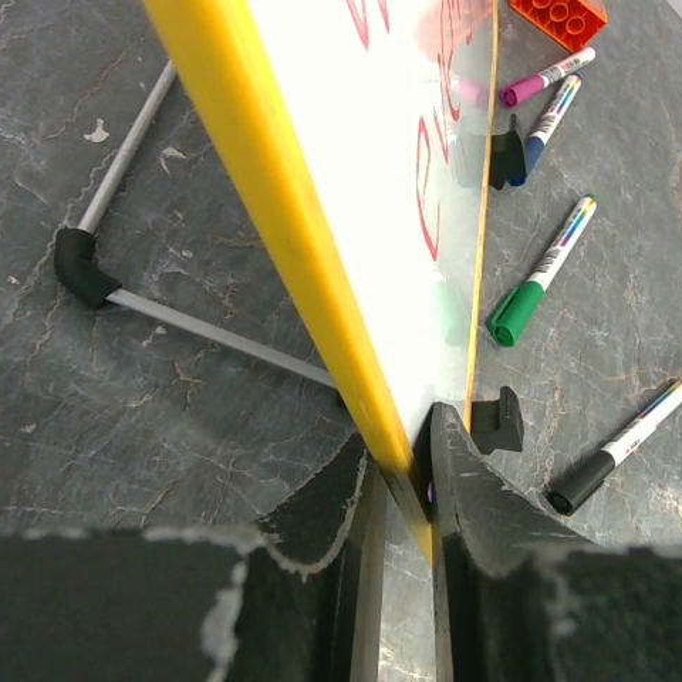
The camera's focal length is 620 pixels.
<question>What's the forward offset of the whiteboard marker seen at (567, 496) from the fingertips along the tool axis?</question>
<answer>Still 3.3 centimeters.</answer>
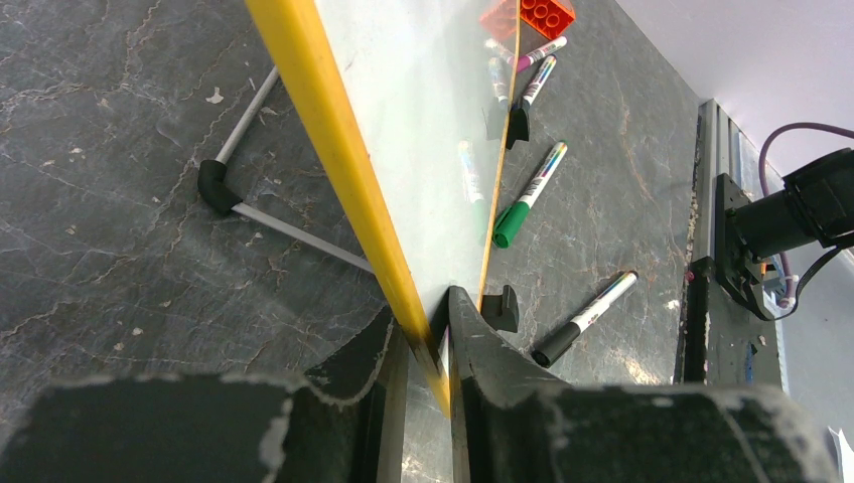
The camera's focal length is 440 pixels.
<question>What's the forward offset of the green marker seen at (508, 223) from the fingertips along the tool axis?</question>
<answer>Still 10.8 centimeters.</answer>
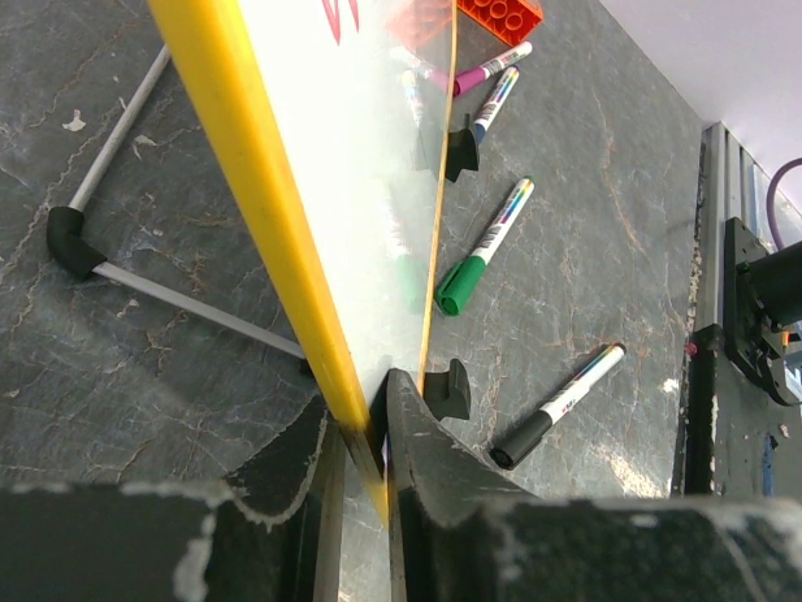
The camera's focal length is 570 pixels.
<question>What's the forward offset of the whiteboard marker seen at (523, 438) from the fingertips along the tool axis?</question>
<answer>Still 4.2 centimeters.</answer>
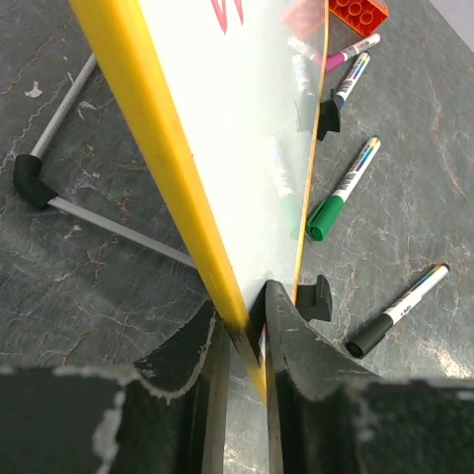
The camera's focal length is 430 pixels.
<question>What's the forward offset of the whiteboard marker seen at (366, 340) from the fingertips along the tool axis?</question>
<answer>Still 3.6 centimeters.</answer>
